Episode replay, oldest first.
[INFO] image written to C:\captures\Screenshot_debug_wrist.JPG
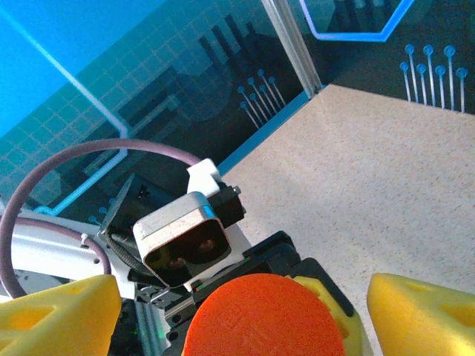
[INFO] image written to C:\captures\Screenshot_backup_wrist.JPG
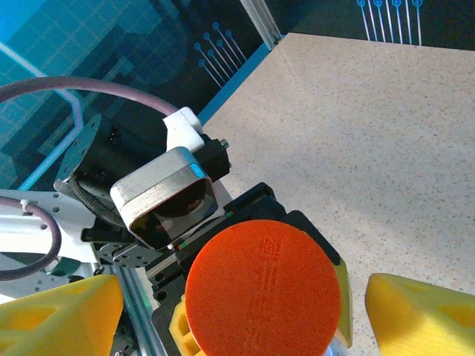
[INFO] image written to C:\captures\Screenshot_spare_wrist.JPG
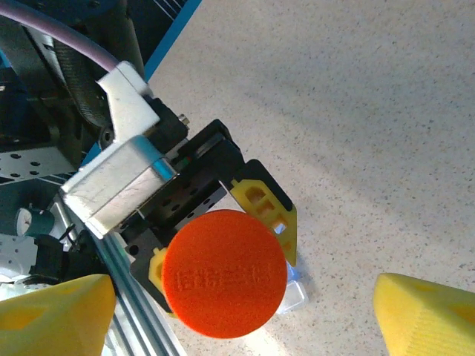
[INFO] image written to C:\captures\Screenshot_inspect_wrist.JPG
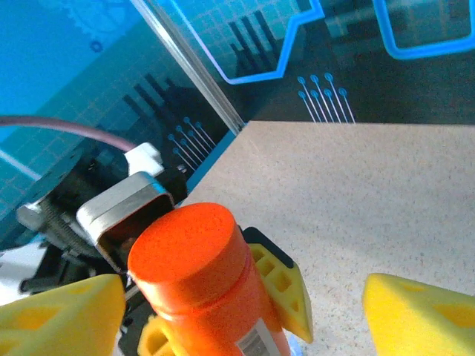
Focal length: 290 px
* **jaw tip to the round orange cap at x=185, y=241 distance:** 0.037 m.
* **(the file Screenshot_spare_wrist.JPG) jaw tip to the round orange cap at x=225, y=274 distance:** 0.021 m.
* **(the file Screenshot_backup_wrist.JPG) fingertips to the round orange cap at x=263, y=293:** 0.009 m.
